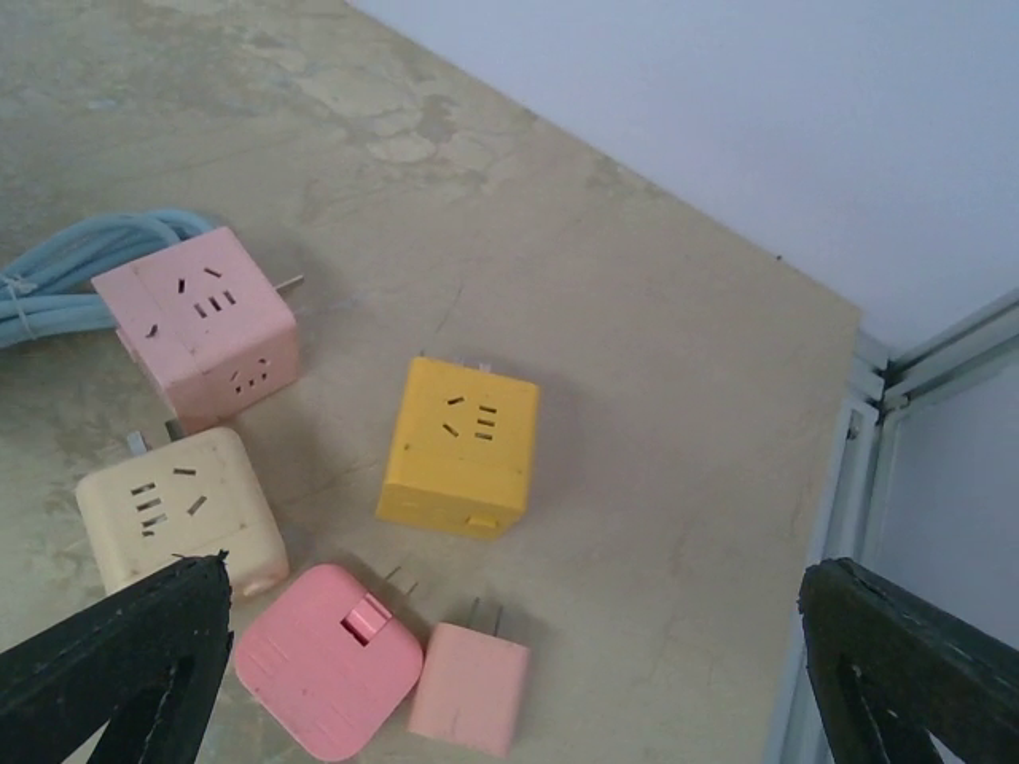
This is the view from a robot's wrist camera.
Input: How much is the width of the yellow socket cube?
Output: Approx. 2.3 inches
